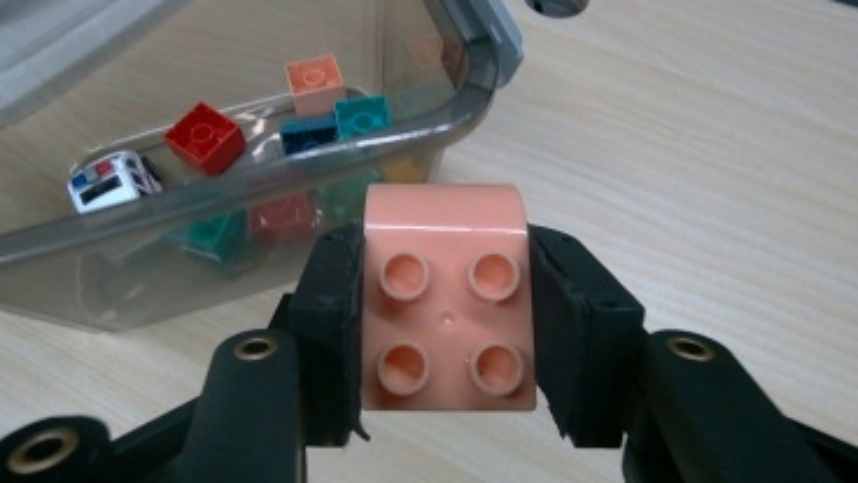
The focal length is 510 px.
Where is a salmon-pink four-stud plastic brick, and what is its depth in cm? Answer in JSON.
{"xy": [446, 334], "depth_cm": 9.7}
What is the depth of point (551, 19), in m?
0.36
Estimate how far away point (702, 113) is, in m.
0.33
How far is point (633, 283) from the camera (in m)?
0.28
